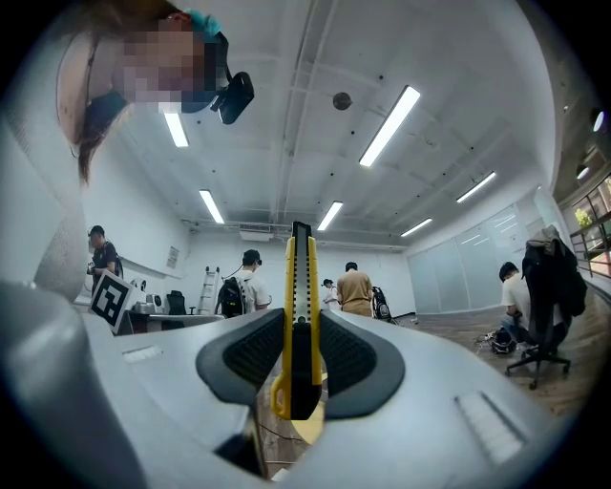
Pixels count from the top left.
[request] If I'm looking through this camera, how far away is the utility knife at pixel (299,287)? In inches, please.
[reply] 4.4
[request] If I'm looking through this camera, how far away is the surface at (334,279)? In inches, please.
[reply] 159.2
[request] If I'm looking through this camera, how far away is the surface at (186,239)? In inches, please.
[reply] 138.4
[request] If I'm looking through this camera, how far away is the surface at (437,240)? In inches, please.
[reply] 133.6
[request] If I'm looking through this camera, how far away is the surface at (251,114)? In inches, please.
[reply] 60.7
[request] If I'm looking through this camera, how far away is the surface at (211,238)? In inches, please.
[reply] 152.7
